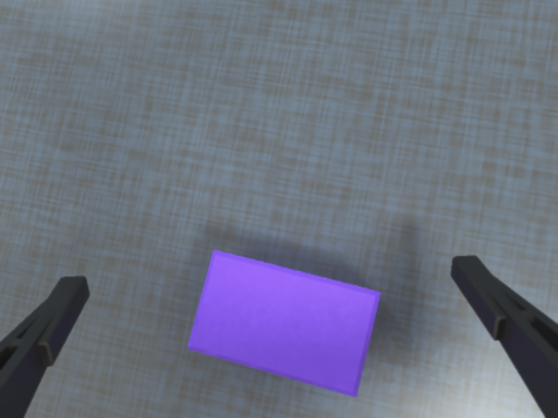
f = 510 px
Taking 480 mm as the threshold, is the surface at (273,76) beyond it from the camera?
no
depth from camera for the block at (284,322)
(in mm) Reply in plain English.
By my estimate, the block at (284,322) is 149 mm from the camera.
Camera-to-surface at (205,286) range? (in mm) Reply in plain English.
The range from the camera to the surface at (205,286) is 154 mm.
What depth does the camera see the surface at (308,244) at? (in mm) Reply in plain English.
The camera is separated from the surface at (308,244) by 184 mm.
If I drew a straight line from the block at (284,322) to the surface at (326,19), how long would it be? (in mm) Reply in plain English.
The estimated distance from the surface at (326,19) to the block at (284,322) is 116 mm.
